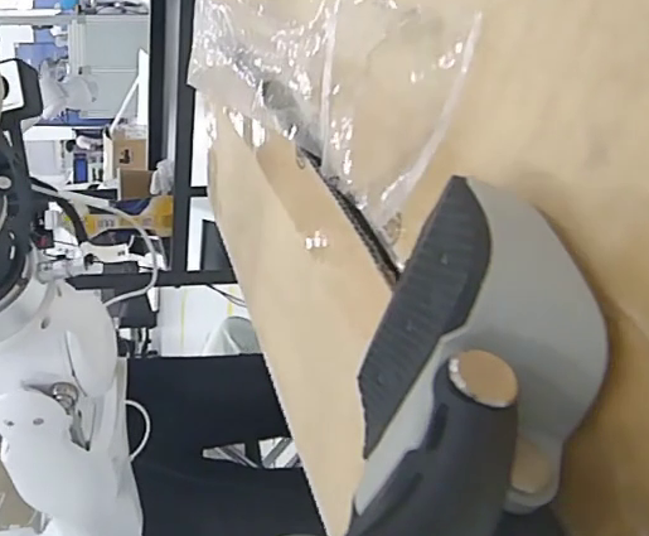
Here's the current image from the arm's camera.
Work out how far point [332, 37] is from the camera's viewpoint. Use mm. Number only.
168
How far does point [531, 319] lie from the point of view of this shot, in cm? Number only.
8.7
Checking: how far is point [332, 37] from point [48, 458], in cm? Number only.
35.2
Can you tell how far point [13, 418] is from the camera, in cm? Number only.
37.5
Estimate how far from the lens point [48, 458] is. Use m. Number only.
0.399
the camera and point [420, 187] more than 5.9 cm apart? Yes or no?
yes
